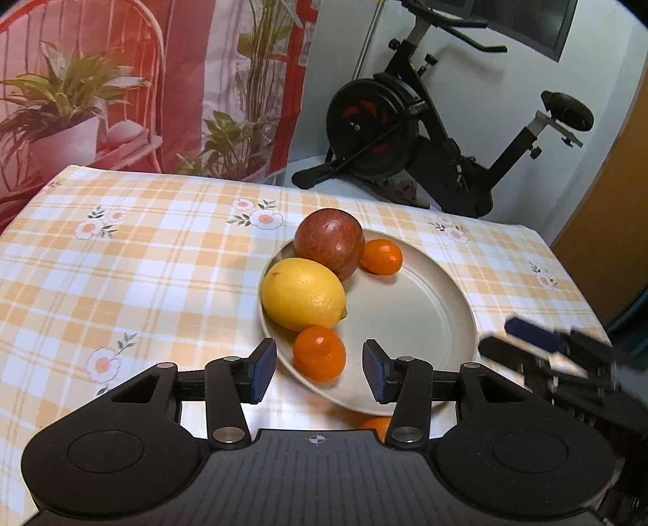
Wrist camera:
### Could you figure out which of the surface at (x=104, y=331) and the surface at (x=324, y=161) is farther away? Answer in a sentence.
The surface at (x=324, y=161) sits farther back.

### Distance from camera: which is greater, the surface at (x=448, y=91) or the surface at (x=361, y=463)? Answer in a sentence.
The surface at (x=448, y=91), it's more distant.

### I'm trying to tell which is farther from the camera, the surface at (x=218, y=387) or the surface at (x=554, y=269). Answer in a sentence.
My answer is the surface at (x=554, y=269).

